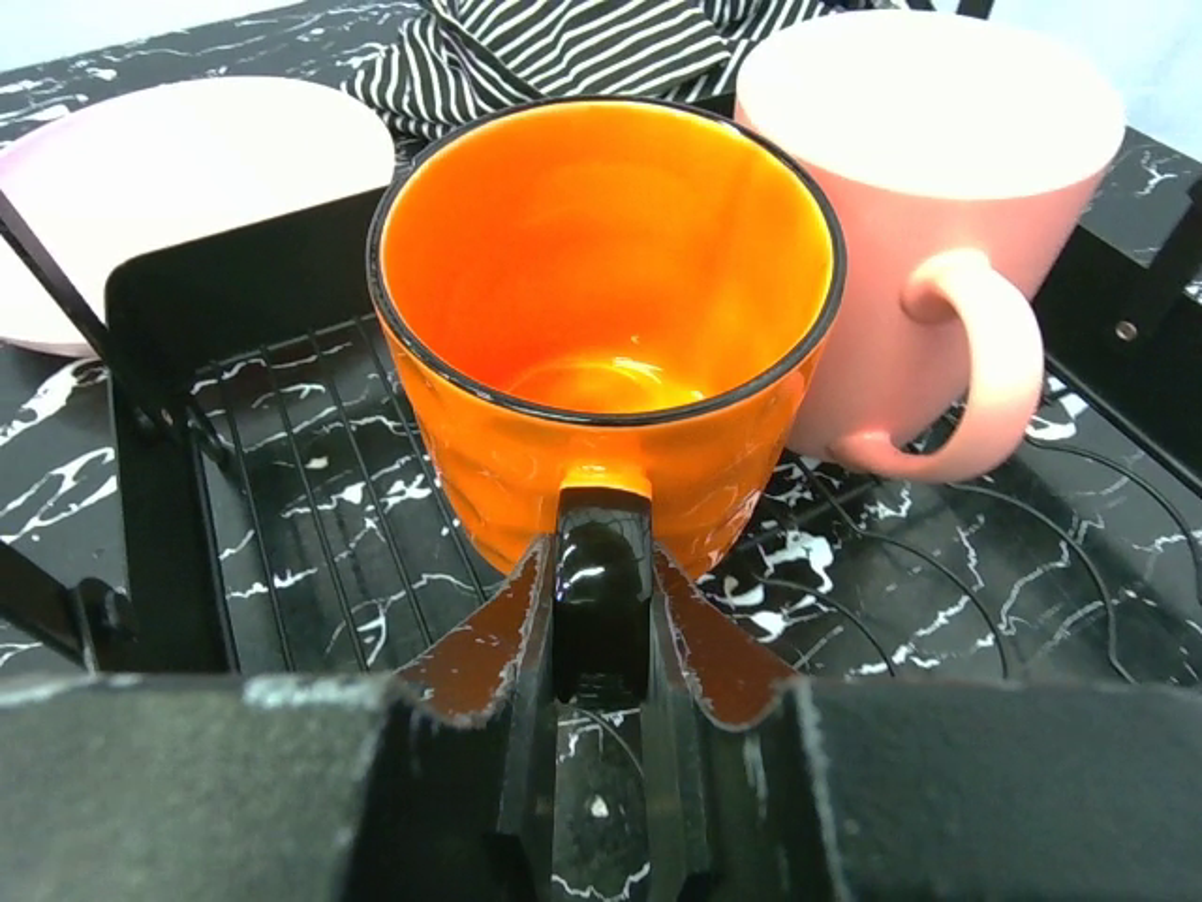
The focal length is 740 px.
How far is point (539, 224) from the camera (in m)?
0.17
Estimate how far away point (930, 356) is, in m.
0.17
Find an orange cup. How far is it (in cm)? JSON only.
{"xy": [607, 273], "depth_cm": 18.3}
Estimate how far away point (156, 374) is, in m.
0.23
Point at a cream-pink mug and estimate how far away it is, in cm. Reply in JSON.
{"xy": [958, 139], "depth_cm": 15.4}
